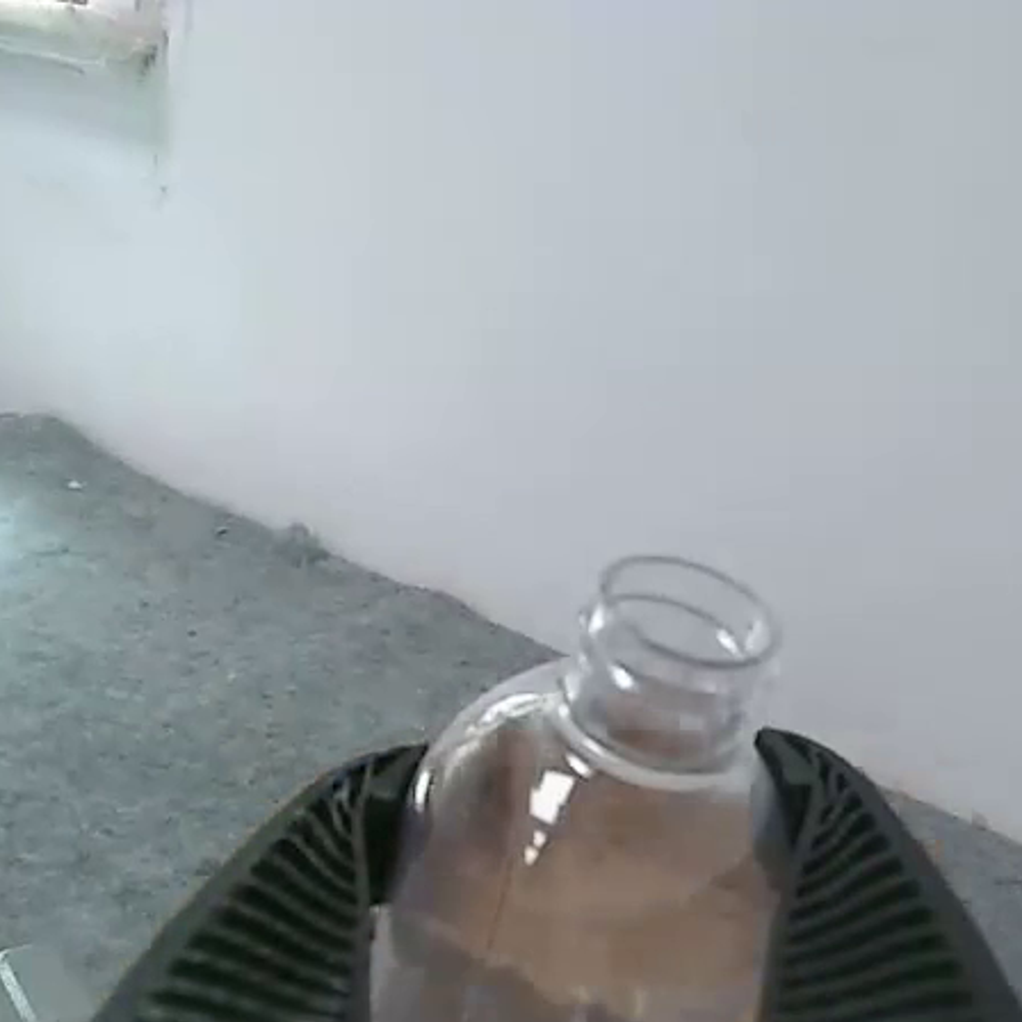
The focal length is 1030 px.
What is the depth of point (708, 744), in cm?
11.3
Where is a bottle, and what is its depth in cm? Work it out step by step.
Location: (578, 913)
Endpoints: (404, 825), (779, 825)
Span in the image = 779 - 404 = 375 px
Real span ~ 4.2 cm
Depth = focal length * real span / span in the image = 1030 * 4.2 / 375 = 11.5 cm
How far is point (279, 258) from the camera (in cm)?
60.0
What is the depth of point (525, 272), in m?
0.540
